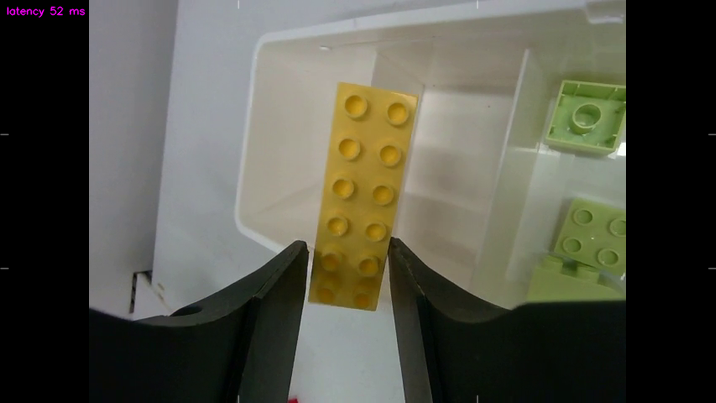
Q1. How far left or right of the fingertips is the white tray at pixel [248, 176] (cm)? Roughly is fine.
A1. left: 8 cm

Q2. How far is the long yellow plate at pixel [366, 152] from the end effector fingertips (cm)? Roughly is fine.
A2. about 4 cm

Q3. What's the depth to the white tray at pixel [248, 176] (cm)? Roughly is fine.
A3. about 25 cm

